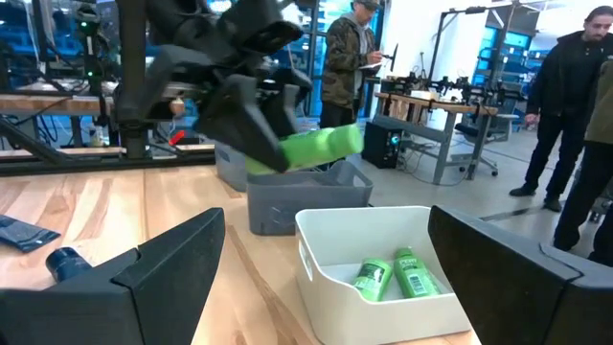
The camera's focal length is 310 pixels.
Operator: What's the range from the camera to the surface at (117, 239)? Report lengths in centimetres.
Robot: 41.8 cm.
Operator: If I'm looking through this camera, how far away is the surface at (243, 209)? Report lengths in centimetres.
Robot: 54.0 cm.
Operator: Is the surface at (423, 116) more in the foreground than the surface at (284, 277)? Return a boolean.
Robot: False
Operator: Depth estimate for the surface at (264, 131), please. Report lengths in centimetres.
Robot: 22.9 cm.
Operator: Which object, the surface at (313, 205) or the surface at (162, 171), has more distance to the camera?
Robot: The surface at (162, 171).
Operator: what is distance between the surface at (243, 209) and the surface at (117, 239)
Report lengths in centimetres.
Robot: 19.3 cm.
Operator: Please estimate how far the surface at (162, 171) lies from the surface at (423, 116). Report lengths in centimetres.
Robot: 279.0 cm.
